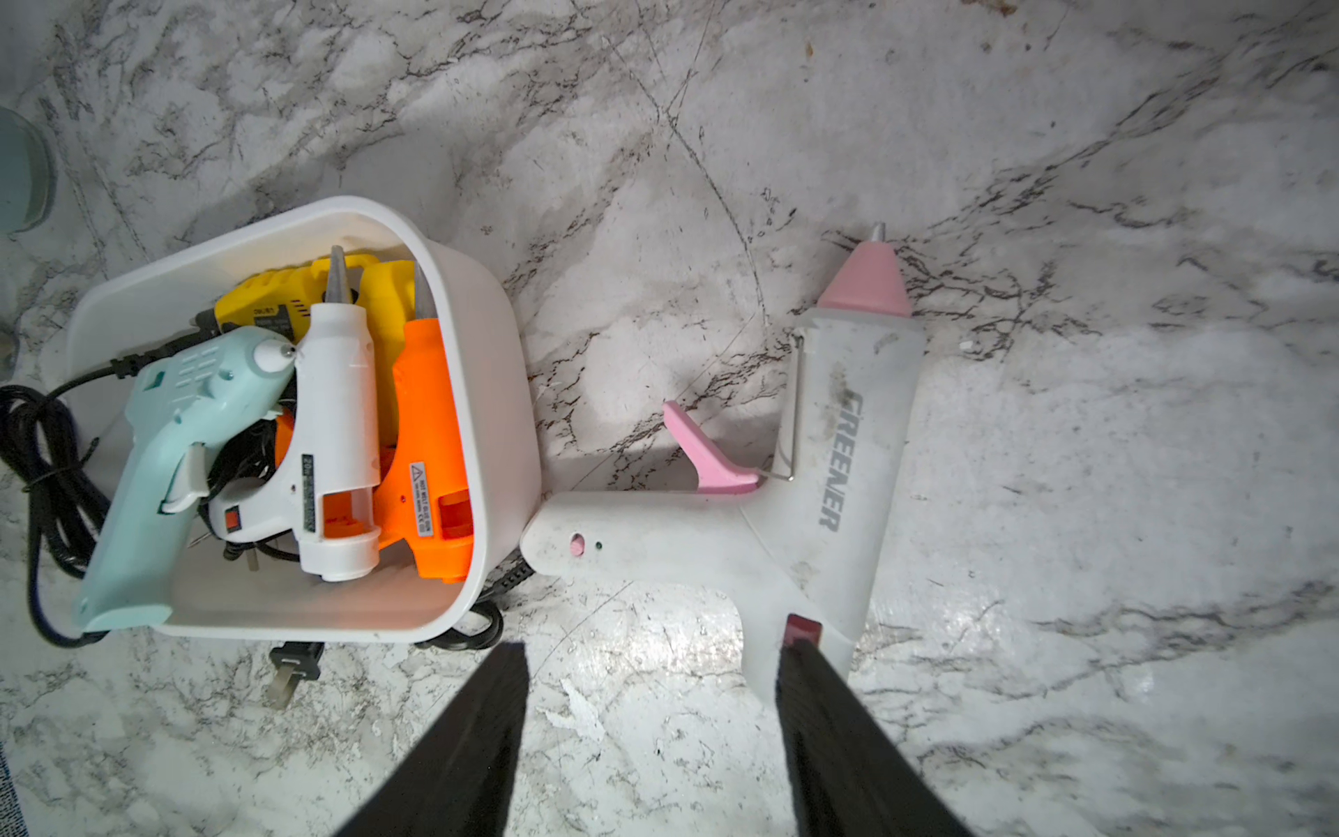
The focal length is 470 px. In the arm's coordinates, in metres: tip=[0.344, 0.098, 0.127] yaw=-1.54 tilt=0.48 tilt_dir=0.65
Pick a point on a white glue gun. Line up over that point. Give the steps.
White glue gun: at (778, 538)
Going straight down, the gripper lands at: (721, 535)
Offset right in the picture: about 0.020 m
Offset up in the picture: about 0.003 m
Picture right, in the arm's axes = (cos(yaw), sin(yaw)) = (cos(-1.54), sin(-1.54)) = (0.031, -1.000)
Picture up, in the arm's axes = (-sin(yaw), cos(yaw)) = (1.000, 0.031)
Move = offset right * picture right + offset up * picture up = 0.020 * (0.031, -1.000) + 0.003 * (1.000, 0.031) = (0.004, -0.020) m
New position = tip + move = (0.344, 0.098) + (0.004, -0.020) = (0.348, 0.078) m
Distance to move = sqrt(0.004^2 + (-0.020)^2) = 0.02040 m
Lined up before moving (within 0.02 m)? 0.02040 >= 0.02, so no
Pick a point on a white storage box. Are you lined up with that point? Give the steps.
White storage box: at (360, 602)
Going straight down, the gripper lands at: (721, 535)
Offset right in the picture: about -0.159 m
Offset up in the picture: about -0.041 m
Picture right, in the arm's axes = (cos(yaw), sin(yaw)) = (cos(-1.54), sin(-1.54)) = (0.031, -1.000)
Picture up, in the arm's axes = (-sin(yaw), cos(yaw)) = (1.000, 0.031)
Move = offset right * picture right + offset up * picture up = -0.159 * (0.031, -1.000) + (-0.041) * (1.000, 0.031) = (-0.046, 0.158) m
New position = tip + move = (0.344, 0.098) + (-0.046, 0.158) = (0.298, 0.256) m
Distance to move = sqrt((-0.046)^2 + 0.158^2) = 0.165 m
Lined up (within 0.02 m)? 0.165 >= 0.02, so no
